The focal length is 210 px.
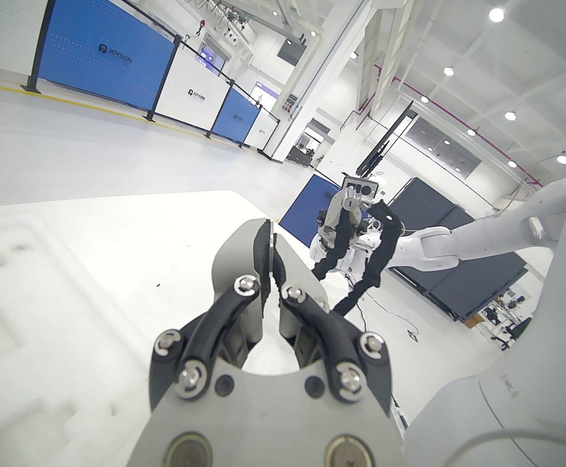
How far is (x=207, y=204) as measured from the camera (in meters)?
0.65

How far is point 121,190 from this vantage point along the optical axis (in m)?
1.46

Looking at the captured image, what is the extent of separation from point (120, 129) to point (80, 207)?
254.6cm

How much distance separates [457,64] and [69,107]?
26.924 ft

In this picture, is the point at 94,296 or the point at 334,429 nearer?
the point at 334,429

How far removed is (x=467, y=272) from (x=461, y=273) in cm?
10.1

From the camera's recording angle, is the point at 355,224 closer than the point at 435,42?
Yes

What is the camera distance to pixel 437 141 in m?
6.36

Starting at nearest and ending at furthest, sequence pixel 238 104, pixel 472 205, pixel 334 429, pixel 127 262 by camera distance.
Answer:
1. pixel 334 429
2. pixel 127 262
3. pixel 238 104
4. pixel 472 205

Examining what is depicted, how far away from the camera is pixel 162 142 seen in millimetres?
2643

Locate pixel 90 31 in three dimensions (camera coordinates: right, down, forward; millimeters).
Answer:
(-1799, -2054, 1842)

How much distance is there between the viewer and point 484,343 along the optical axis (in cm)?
400.3

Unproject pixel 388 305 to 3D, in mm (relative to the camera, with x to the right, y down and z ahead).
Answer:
(1642, 962, 2908)

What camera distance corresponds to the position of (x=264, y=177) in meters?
4.43

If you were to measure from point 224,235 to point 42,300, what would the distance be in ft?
1.24

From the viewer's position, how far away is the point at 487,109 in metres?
5.37

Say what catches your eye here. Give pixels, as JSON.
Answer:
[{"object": "cable", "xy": [362, 316]}]

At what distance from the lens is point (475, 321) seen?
4.40m
